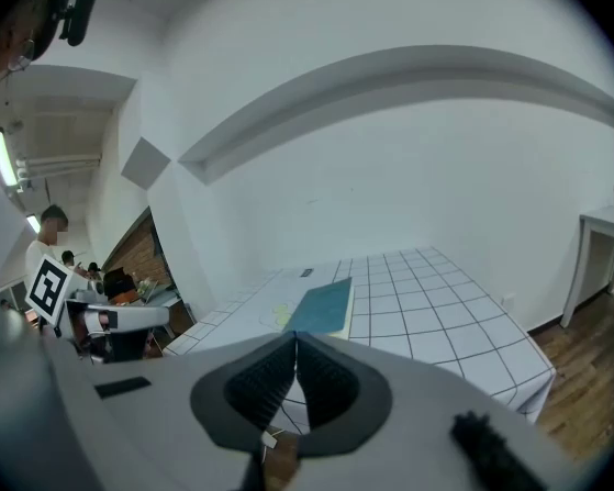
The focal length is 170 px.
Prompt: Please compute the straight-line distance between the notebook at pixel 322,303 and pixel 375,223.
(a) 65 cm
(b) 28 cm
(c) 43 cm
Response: (c)

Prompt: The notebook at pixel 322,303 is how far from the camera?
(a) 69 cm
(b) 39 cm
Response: (b)

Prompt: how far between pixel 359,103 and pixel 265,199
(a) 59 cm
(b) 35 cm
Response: (a)

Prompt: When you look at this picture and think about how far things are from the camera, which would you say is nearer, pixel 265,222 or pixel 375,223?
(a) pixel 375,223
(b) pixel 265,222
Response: (a)

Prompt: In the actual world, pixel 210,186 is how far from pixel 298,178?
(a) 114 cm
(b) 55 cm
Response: (b)

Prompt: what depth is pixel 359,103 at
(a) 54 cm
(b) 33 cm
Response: (a)

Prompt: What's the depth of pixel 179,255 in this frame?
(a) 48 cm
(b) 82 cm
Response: (b)

